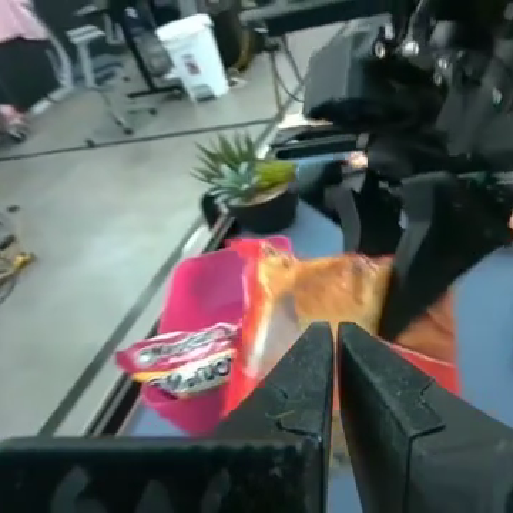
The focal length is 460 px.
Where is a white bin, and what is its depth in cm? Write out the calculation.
Location: (184, 36)
Opposite edges: (175, 64), (219, 52)
Size in the image = sqrt((219 - 175)^2 + (64 - 52)^2) = 46 px
Real size ≈ 39.3 cm
Distance = focal length * real size / size in the image = 460 * 39.3 / 46 = 393.0 cm
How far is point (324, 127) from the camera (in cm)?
78.3
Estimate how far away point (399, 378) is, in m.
0.075
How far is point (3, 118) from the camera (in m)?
4.682
